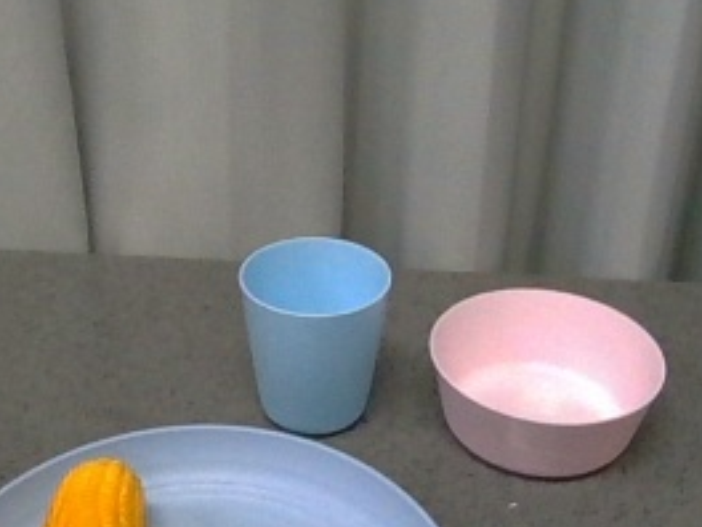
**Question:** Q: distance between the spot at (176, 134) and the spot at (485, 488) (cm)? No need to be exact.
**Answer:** 31 cm

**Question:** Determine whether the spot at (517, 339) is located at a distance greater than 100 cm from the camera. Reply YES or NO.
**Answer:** NO

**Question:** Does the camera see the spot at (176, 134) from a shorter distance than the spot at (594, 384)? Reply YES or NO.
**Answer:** NO

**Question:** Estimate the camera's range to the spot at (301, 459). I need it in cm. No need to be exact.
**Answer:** 50 cm

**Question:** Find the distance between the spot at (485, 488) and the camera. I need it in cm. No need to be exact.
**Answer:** 53 cm

